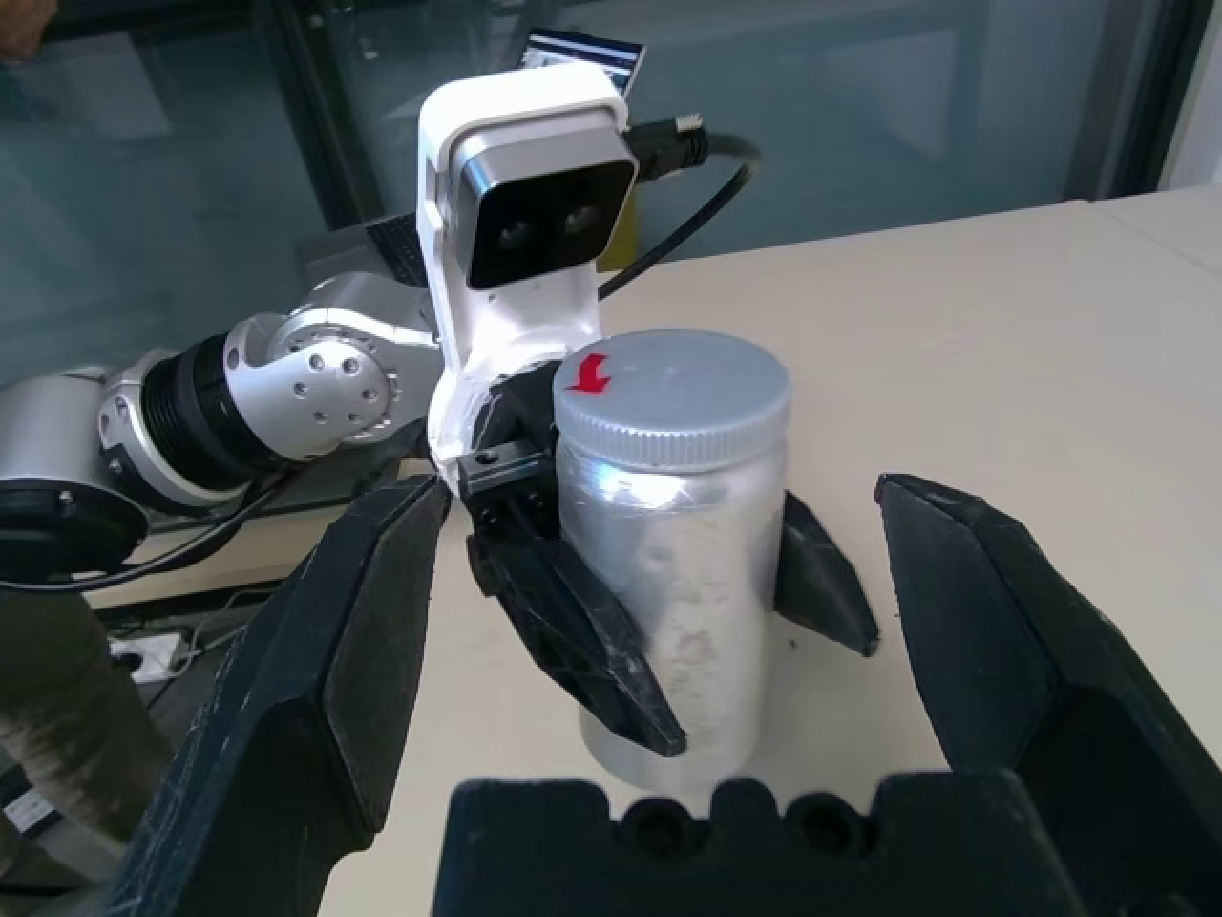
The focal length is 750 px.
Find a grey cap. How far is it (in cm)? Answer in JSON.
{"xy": [669, 400], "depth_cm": 14.8}
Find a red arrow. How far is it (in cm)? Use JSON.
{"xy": [592, 383], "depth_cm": 15.7}
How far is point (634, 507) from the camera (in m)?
0.148
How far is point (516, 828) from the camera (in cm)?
6.0
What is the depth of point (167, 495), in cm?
29.1
